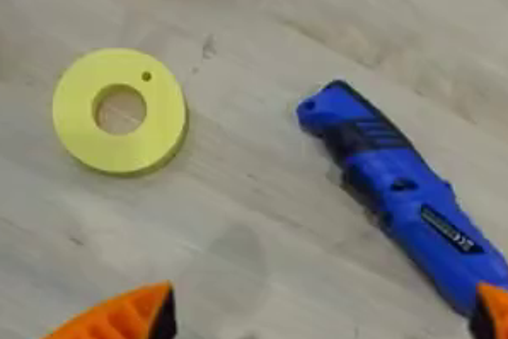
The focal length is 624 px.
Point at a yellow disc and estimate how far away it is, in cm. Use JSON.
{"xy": [122, 111], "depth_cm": 44.3}
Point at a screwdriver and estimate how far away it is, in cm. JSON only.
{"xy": [406, 196], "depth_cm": 42.1}
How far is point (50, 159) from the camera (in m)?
0.435
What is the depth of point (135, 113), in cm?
44.3
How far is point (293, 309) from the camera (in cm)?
44.3
